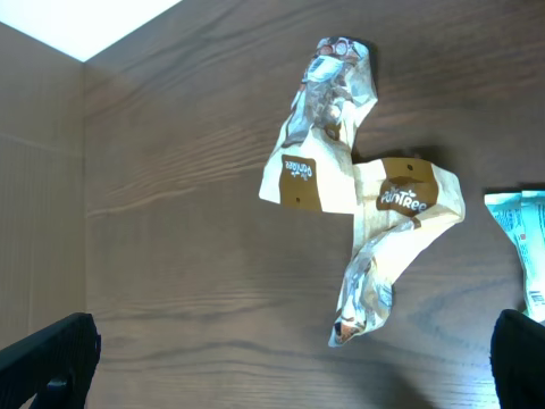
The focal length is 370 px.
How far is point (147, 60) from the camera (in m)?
0.681
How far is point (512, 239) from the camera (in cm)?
33.9
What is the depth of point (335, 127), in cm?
44.6
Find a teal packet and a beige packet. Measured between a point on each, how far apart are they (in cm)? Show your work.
Teal packet: pixel (535, 215), depth ≈ 32.1 cm
Beige packet: pixel (308, 181), depth ≈ 43.8 cm
Offset across the image ≈ 19.2 cm
Depth offset = 43.8 − 32.1 = 11.7 cm
Total distance = √(offset across the image² + depth offset²) = √(19.2² + 11.7²) = 22.5 cm
